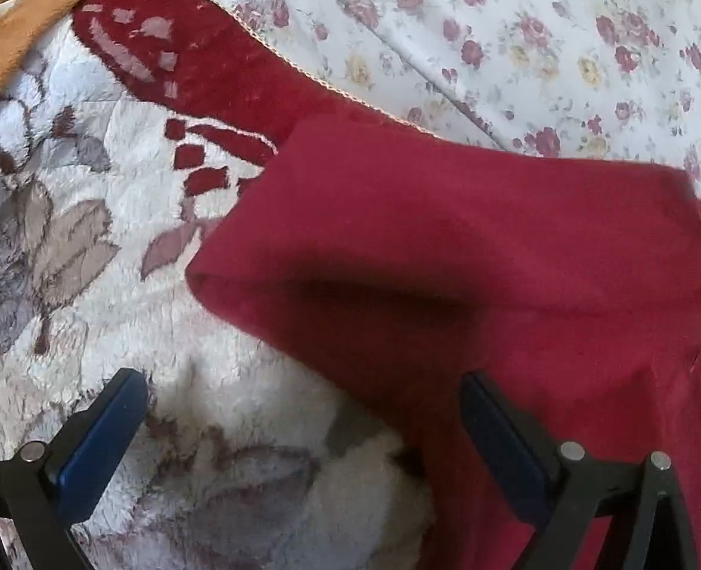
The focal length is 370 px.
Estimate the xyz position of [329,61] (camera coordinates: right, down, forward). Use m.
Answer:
(-0.013, -0.195, 0.277)

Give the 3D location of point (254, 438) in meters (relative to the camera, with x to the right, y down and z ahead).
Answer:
(-0.032, 0.055, 0.118)

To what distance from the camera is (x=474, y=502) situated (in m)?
0.112

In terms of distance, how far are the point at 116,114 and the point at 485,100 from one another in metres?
0.278

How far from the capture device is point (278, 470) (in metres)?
0.115

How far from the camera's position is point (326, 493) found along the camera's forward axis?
11.9 cm

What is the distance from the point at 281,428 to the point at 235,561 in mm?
52

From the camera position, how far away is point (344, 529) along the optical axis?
0.112m

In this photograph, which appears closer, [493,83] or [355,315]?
[355,315]

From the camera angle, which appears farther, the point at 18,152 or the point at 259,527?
the point at 18,152

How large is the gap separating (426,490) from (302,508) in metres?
0.048

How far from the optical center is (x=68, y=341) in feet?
0.432

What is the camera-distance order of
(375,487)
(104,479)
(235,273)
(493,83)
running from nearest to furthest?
(104,479), (375,487), (235,273), (493,83)

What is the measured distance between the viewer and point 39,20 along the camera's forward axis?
130 mm

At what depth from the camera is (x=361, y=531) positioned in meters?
0.113

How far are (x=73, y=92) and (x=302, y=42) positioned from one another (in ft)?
0.659

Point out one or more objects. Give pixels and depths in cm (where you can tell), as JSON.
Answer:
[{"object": "dark red small sweater", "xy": [486, 253]}, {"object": "white fleece blanket", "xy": [68, 235], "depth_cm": 16.6}]

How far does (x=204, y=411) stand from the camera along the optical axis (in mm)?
128
